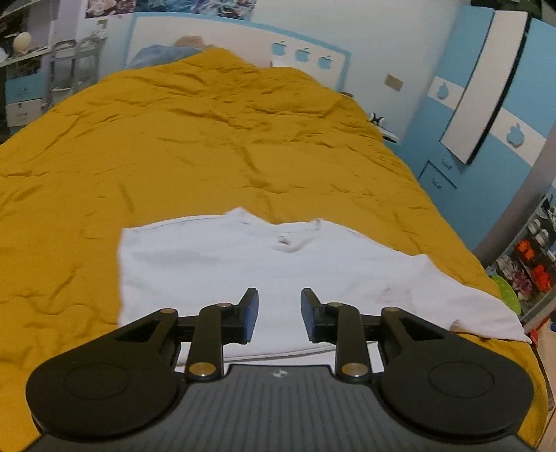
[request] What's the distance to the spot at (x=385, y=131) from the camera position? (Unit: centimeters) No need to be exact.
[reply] About 165 centimeters.
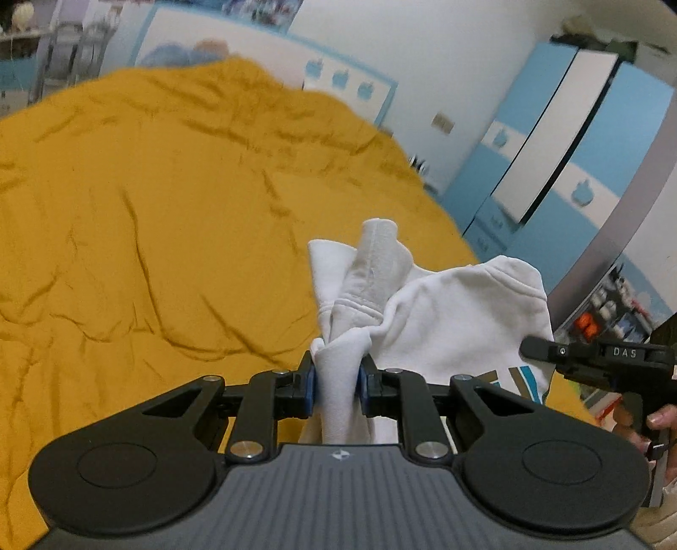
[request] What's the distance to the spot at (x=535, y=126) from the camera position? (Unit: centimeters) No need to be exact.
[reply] About 158 centimeters.
